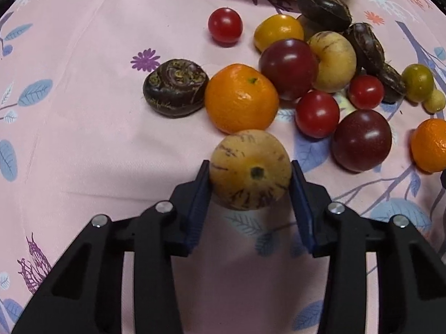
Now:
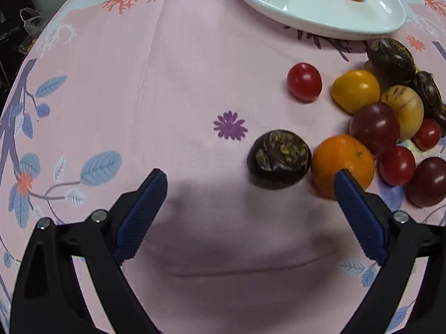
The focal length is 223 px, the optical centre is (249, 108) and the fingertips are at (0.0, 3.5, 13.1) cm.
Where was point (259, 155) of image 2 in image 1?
[153, 76]
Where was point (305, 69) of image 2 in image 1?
[227, 13]
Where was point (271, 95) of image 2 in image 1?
[193, 38]
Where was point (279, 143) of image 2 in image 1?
[175, 68]
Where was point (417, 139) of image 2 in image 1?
[352, 95]
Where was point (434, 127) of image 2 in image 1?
[375, 85]
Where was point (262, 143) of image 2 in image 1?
[160, 67]
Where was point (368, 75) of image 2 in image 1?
[292, 21]
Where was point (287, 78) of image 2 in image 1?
[208, 22]
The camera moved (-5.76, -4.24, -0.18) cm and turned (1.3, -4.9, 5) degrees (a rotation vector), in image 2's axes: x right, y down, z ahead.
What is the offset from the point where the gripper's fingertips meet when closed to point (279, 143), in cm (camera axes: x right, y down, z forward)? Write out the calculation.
In image 1: (175, 68)
Lens distortion: small
With the camera's turn undone = (175, 68) rotated by (-1.3, 4.9, -5) degrees = (193, 80)
Parallax in x = 193 - 279 = -86 px
Pixels from centre = 193 - 249 = -56 px
Depth = (focal length * move right - pixels from centre * move ahead) / parallax = (223 * (-5.76) - (-56) * (-0.18)) / (-86) = (-1284.48 - 10.08) / (-86) = -1294.56 / (-86) = 15.1 cm
Right of the camera = (x - centre x) * depth / focal length = (279 - 249) * 15.1 / 223 = 2.0 cm
Down from the camera = (y - centre y) * depth / focal length = (143 - 108) * 15.1 / 223 = 2.4 cm
From the fingertips = (right, down, depth) - fingertips = (2.0, 2.4, 15.1) - (0.0, 3.5, 13.1) = (2.0, -1.1, 2.0) cm
If I closed now, would that point be between the fingertips? no
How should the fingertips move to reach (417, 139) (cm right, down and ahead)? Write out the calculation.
In image 1: (352, 95)
Lens distortion: too large to triangulate
Depth ≈ 15.8 cm
Right of the camera ≈ 15.2 cm
Down from the camera ≈ 2.8 cm
From the fingertips = (right, down, depth) - fingertips = (15.2, 2.8, 15.8) - (0.0, 3.5, 13.1) = (15.2, -0.7, 2.7) cm
If I closed now, would that point be between the fingertips? no
